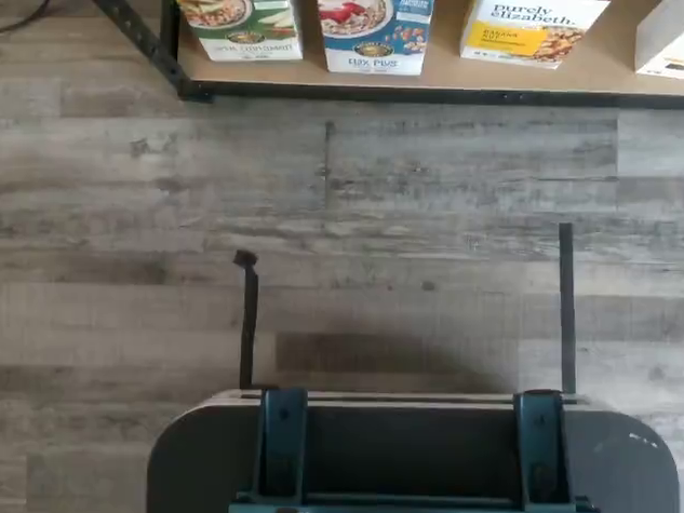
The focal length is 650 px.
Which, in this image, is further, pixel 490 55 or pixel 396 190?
pixel 396 190

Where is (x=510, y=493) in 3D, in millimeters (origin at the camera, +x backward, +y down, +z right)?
(-611, 223, 159)

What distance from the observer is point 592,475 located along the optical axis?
2.031 feet

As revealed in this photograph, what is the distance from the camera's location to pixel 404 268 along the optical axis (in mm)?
950

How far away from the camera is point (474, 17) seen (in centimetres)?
76.0

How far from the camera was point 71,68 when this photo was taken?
100.2cm

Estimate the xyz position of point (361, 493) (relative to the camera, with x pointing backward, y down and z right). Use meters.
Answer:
(-0.620, 0.226, 0.019)

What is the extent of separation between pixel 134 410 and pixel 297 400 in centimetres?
45.6

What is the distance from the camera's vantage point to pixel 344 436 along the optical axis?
0.623 meters

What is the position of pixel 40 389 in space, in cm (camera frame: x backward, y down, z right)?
(-97.7, 19.7, -44.7)

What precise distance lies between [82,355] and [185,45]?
0.473 metres

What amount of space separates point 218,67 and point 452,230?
399 millimetres

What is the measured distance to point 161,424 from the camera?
3.158 ft

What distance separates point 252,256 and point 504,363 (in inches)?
15.71

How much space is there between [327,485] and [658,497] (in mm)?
315

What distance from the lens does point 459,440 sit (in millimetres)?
615

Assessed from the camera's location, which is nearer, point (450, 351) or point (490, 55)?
point (490, 55)

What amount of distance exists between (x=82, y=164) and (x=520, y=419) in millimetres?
740

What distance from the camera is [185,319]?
969 millimetres

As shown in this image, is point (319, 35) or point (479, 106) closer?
point (319, 35)

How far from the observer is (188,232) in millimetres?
975
